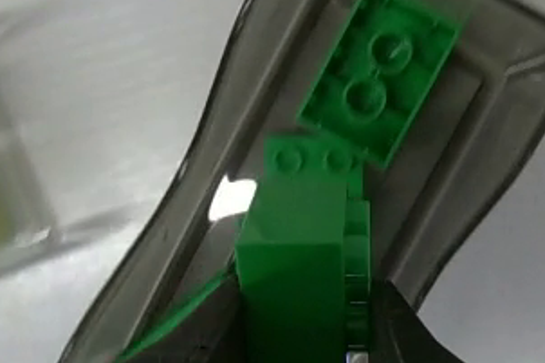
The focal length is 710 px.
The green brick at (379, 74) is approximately 1.2 inches in width.
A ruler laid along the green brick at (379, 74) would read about 1.8 inches.
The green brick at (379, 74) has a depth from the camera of 7.8 inches.
